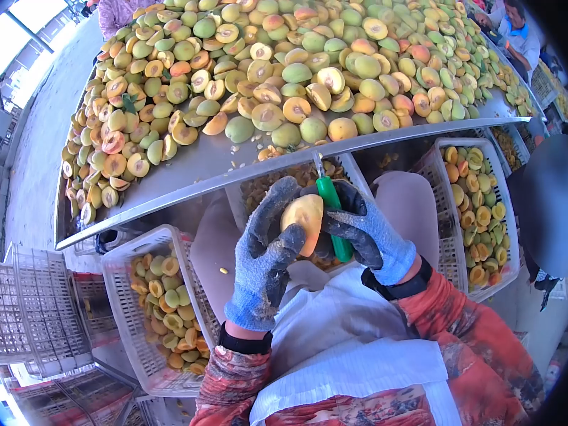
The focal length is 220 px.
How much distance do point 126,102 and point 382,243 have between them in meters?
0.66

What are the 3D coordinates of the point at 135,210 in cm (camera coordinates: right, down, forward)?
(-32.3, -0.8, 39.8)

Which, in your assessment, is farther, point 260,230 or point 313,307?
point 313,307

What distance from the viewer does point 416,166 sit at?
2.428 ft

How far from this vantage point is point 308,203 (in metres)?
0.23

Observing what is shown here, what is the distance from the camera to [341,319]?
305mm

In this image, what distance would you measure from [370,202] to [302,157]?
7.18 inches

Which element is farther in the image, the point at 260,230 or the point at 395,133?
the point at 395,133

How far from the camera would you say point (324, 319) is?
312 millimetres

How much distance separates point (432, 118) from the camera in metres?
0.43

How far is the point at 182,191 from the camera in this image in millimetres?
389

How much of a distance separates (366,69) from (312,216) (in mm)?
436

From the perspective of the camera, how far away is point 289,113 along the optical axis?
429 mm

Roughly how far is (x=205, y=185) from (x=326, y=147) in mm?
239

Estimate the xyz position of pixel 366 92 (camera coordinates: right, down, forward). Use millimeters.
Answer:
(189, -269, 410)

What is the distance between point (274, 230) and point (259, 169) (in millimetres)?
185

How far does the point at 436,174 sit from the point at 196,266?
0.77 m

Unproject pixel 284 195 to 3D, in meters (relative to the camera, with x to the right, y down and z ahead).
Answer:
(0.001, -0.019, 0.235)

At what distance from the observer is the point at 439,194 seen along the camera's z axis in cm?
59.4

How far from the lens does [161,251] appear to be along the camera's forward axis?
0.70m
